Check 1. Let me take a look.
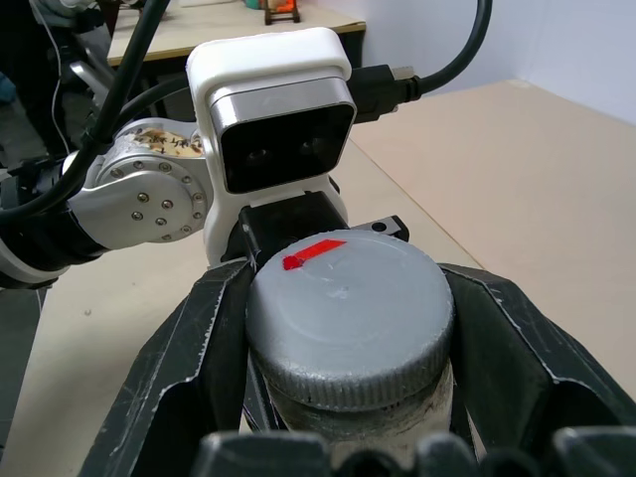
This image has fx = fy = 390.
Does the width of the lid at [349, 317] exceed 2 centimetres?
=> yes
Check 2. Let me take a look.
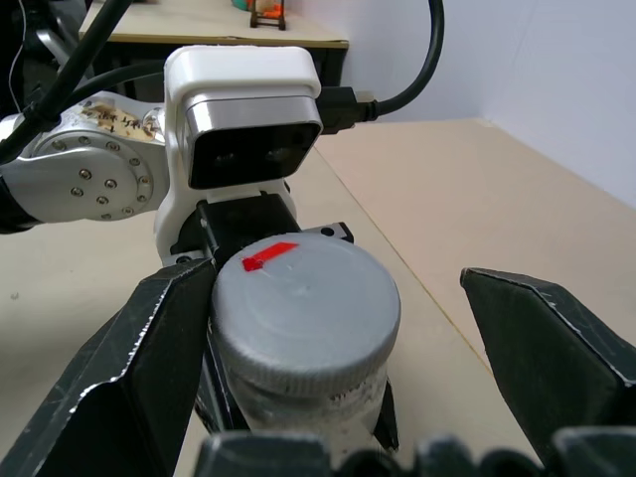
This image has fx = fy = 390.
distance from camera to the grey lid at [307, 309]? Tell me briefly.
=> 9.1 centimetres, roughly.
